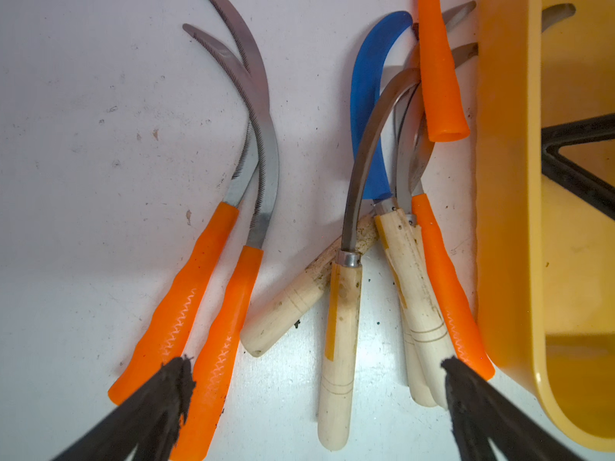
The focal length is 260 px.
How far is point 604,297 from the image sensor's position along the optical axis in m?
0.227

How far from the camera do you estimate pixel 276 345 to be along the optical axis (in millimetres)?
204

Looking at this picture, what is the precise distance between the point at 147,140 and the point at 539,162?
0.267 m

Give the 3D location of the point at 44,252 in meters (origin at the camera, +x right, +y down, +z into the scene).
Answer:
(-0.189, 0.014, 0.188)

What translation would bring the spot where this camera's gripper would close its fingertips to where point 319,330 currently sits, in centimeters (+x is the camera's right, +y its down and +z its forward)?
(0.8, 2.5, 11.1)

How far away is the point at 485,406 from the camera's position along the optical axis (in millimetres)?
71

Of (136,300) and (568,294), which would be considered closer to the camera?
(136,300)

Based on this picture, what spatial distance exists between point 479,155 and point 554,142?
5.0cm

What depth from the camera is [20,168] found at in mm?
187

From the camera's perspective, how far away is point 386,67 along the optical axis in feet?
0.705

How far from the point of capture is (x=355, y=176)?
17.4 centimetres

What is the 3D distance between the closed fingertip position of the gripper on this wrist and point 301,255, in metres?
0.114

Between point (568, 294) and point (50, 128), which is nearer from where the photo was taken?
point (50, 128)

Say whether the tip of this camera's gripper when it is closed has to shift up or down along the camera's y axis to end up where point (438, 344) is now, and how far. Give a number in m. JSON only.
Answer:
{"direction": "down", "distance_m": 0.021}

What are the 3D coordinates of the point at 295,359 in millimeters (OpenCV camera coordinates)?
(-9, 95, 205)

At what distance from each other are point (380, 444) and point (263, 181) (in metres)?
0.219

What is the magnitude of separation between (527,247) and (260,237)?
0.176m

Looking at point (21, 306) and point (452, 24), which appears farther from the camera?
point (452, 24)

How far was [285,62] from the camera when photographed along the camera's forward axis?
0.677 ft

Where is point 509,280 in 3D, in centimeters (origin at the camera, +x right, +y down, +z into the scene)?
(13.6, 3.1, 17.2)

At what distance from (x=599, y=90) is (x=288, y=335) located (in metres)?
0.342

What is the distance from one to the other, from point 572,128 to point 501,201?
0.175 feet

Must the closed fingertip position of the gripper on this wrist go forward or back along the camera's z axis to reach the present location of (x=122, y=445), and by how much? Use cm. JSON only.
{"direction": "back", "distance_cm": 3.0}

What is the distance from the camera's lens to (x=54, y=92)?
0.623 feet

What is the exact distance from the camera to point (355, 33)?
0.696 feet
